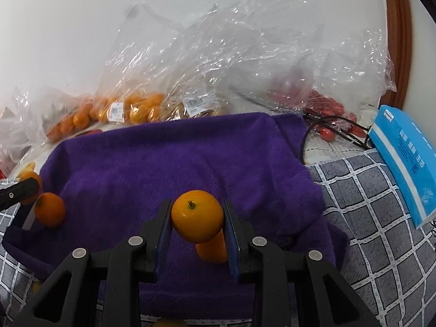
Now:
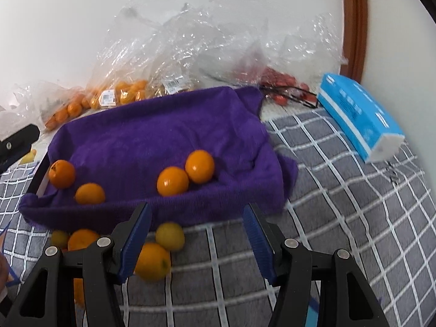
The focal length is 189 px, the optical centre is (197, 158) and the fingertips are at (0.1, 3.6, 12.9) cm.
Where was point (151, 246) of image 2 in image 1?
out of view
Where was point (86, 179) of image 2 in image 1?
[78, 219]
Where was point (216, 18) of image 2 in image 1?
[257, 18]
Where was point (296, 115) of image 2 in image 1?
[347, 158]
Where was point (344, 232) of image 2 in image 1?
[382, 326]
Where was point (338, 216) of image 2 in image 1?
[380, 311]
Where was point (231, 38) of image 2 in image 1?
[274, 49]
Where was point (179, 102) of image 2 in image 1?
[200, 130]
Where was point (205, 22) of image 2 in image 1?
[241, 22]
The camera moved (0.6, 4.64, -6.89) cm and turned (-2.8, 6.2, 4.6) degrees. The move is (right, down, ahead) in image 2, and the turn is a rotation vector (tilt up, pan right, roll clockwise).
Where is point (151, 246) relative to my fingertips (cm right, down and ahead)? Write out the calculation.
Same point in image 1: out of view, so can't triangulate
Depth by eye ≈ 14.0 cm
Right of the camera ≈ -3.8 cm
Down from the camera ≈ 7.3 cm
Offset = (right, down, depth) - fingertips = (-3.8, 7.3, 14.0) - (0.1, 3.6, 12.9) = (-3.9, 3.7, 1.1) cm
Between the fingers? no
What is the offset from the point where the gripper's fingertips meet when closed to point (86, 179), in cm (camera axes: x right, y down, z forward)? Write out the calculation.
Same point in image 1: (78, 219)
Lens distortion: too large to triangulate
Depth by eye ≈ 23.3 cm
Right of the camera ≈ -15.7 cm
Down from the camera ≈ 3.0 cm
Offset = (right, down, depth) - fingertips = (-15.7, 3.0, 23.3) - (0.1, 3.6, 12.9) = (-15.8, -0.6, 10.4) cm
Between the fingers? no
